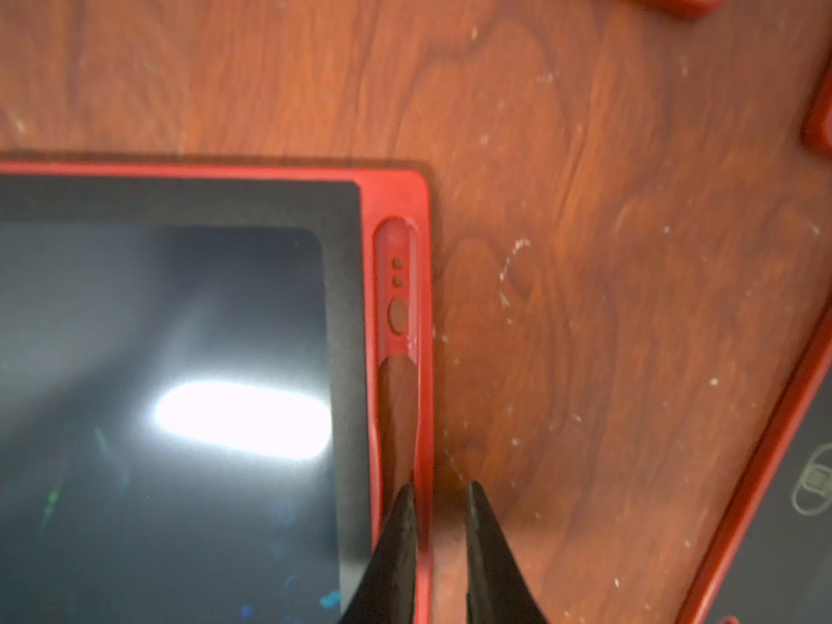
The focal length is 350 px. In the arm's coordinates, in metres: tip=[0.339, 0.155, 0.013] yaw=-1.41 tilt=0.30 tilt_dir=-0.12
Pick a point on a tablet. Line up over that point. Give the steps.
Tablet: at (171, 464)
Where the gripper would land: (450, 508)
Error right in the image ~ -0.069 m
Error up in the image ~ 0.015 m
Image right, in the arm's axes = (cos(yaw), sin(yaw)) = (cos(-1.41), sin(-1.41)) = (0.160, -0.987)
Image up, in the arm's axes = (-sin(yaw), cos(yaw)) = (0.987, 0.160)
Move = error right * image right + error up * image up = -0.069 * (0.160, -0.987) + 0.015 * (0.987, 0.160) = (0.004, 0.071) m
Target = tip + move = (0.339, 0.155) + (0.004, 0.071) = (0.343, 0.226) m
Distance to move = sqrt(0.004**2 + 0.071**2) = 0.071 m
Lined up before the move (within 0.02 m)? 0.071 >= 0.02, so no
